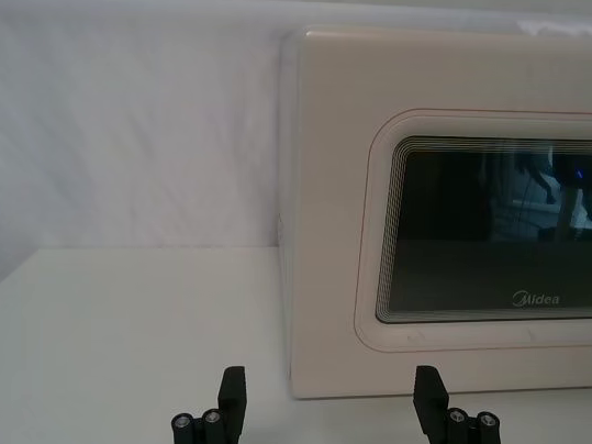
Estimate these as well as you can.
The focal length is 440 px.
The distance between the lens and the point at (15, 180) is 51.9 centimetres.
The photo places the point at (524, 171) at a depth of 25.6 centimetres.
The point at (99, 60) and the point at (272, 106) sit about 19.4 centimetres from each other.
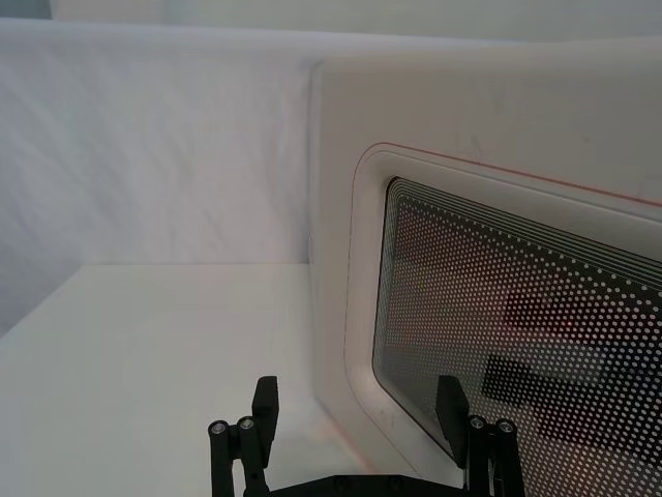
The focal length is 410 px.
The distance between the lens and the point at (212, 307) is 46.2 centimetres.
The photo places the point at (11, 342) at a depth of 38.4 centimetres.
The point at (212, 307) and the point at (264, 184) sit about 17.1 centimetres from each other.
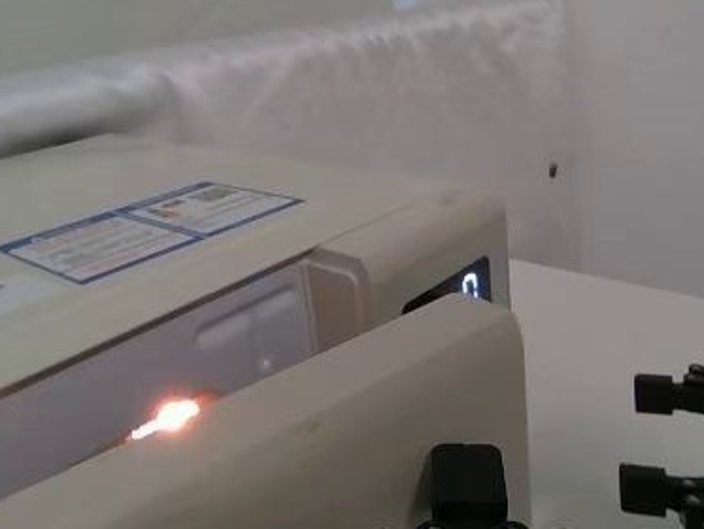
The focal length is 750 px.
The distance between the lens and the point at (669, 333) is 65.7 centimetres.
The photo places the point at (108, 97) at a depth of 47.4 centimetres.
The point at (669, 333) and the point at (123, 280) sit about 55.6 centimetres from each other.
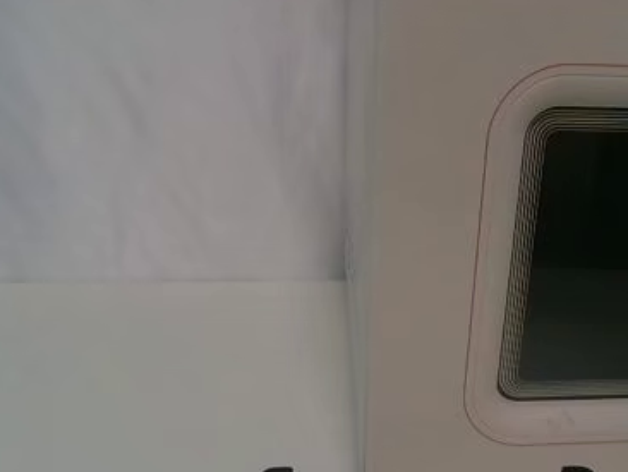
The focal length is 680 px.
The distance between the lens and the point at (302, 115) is 53.2 centimetres.
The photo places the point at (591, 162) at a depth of 24.3 centimetres.
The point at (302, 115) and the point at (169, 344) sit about 19.7 centimetres from each other.
